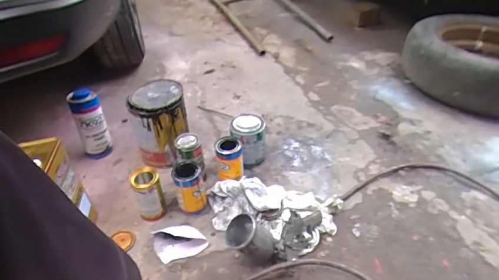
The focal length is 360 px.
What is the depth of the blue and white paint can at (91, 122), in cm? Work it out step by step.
Opposite edges: (78, 88), (103, 156)
Actual size ≈ 22.2 cm
Size in the image = √((103 − 78)² + (156 − 88)²) = 72 px
Distance from the camera = focal length × actual size / size in the image = 360 × 22.2 / 72 = 111.0 cm
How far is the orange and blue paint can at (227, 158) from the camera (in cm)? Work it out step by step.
Opposite edges: (226, 136), (232, 179)
Actual size ≈ 12.0 cm
Size in the image = √((232 − 226)² + (179 − 136)²) = 43 px
Distance from the camera = focal length × actual size / size in the image = 360 × 12.0 / 43 = 100.5 cm
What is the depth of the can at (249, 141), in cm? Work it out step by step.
Opposite edges: (249, 113), (249, 166)
Actual size ≈ 16.0 cm
Size in the image = 166 − 113 = 53 px
Distance from the camera = focal length × actual size / size in the image = 360 × 16.0 / 53 = 108.7 cm
